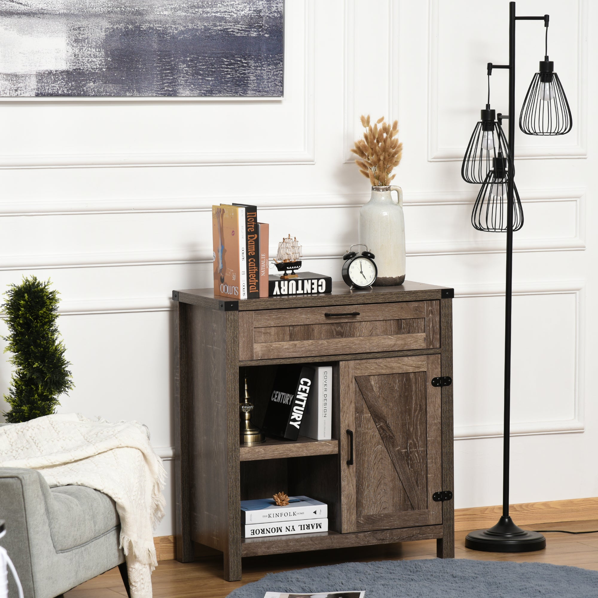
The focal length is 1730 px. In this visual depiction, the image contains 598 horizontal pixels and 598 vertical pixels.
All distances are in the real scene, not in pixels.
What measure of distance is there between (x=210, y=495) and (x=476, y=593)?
95 centimetres

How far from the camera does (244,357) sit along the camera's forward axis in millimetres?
5108

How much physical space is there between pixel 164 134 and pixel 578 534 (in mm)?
2056

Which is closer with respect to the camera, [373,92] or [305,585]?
[305,585]

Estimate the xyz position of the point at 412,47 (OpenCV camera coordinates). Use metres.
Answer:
(0.40, -0.88, 6.06)

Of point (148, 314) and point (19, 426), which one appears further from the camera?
point (148, 314)

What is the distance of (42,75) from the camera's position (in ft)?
17.9

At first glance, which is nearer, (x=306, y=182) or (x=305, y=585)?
(x=305, y=585)

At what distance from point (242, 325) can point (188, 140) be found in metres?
0.93

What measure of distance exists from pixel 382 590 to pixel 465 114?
6.50ft

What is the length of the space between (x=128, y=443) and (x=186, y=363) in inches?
46.3

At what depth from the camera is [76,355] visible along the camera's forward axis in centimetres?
565

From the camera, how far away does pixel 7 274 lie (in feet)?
18.1

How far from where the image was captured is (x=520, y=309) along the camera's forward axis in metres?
6.39

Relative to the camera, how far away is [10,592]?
12.1 feet

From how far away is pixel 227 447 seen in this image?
5096 millimetres

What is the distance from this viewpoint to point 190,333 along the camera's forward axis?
5605mm

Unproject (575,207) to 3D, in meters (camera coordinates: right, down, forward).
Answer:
(1.03, -0.34, 6.43)

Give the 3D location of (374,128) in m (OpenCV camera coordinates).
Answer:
(0.25, -0.56, 5.71)

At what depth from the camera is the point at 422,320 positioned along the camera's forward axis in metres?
5.45

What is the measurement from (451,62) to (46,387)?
2.06 m
